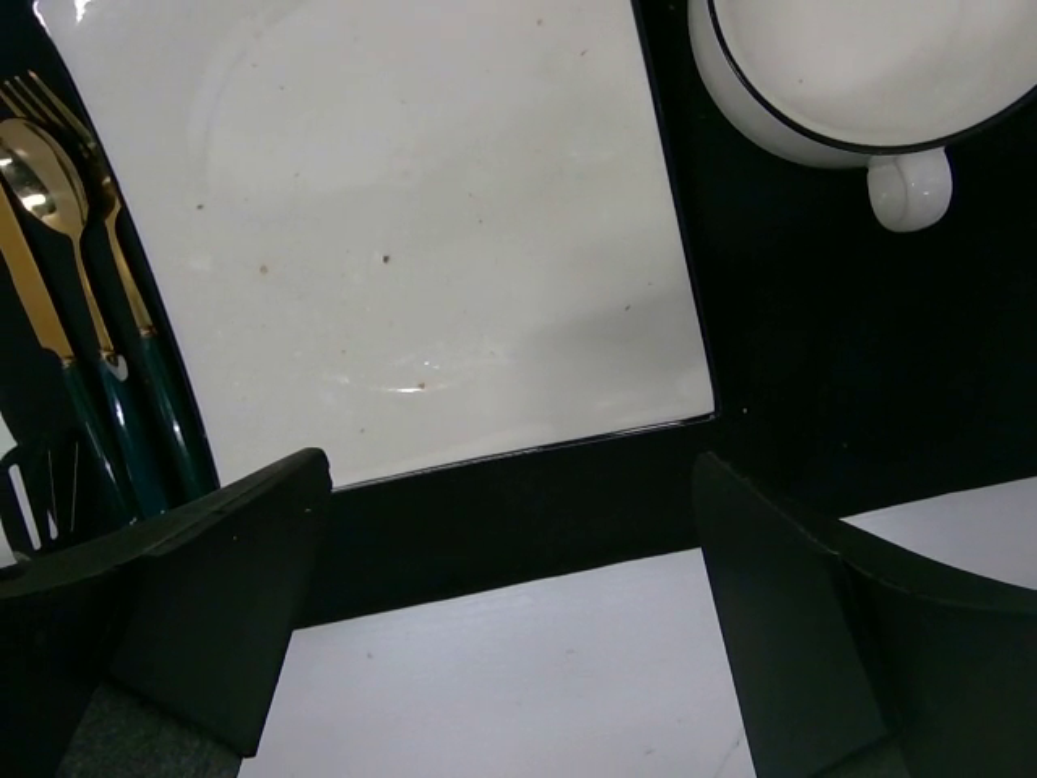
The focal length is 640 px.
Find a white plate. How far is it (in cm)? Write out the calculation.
Position in the image: (297, 141)
Edges: (148, 251), (661, 152)
Span in pixels = √((661 - 148)² + (251 - 152)²) = 522 px
True span ≈ 20.8 cm
Depth = focal length · true span / span in pixels = 640 · 20.8 / 522 = 25.5 cm
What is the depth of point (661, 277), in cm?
23.0
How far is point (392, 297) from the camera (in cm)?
25.4
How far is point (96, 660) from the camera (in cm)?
7.5
